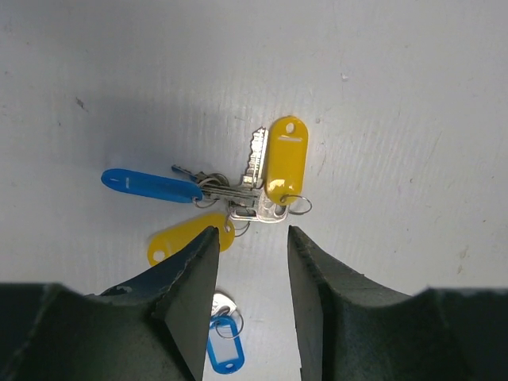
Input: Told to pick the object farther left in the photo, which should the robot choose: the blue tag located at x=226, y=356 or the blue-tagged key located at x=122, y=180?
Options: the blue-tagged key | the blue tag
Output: the blue-tagged key
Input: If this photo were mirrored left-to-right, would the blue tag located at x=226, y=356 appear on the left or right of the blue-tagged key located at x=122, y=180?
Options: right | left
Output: left
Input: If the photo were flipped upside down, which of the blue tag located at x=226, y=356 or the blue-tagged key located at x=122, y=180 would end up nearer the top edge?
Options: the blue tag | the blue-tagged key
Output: the blue tag
